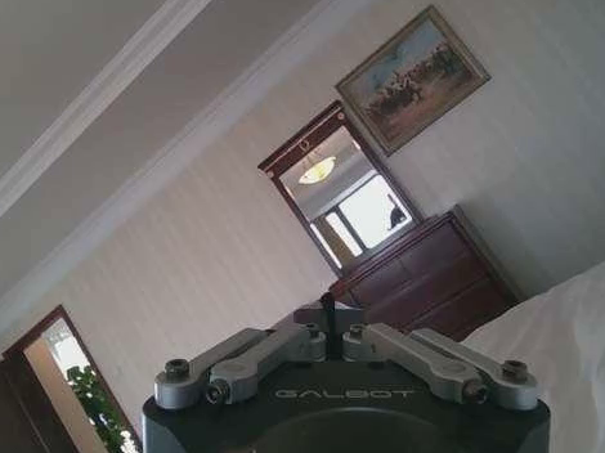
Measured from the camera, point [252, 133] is 3.62 m away.
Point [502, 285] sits 2.71 m from the camera.
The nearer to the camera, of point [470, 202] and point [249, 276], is point [470, 202].
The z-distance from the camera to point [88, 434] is 4.78 m.
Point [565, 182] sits 2.95 m from the camera.
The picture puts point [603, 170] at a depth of 2.87 m.
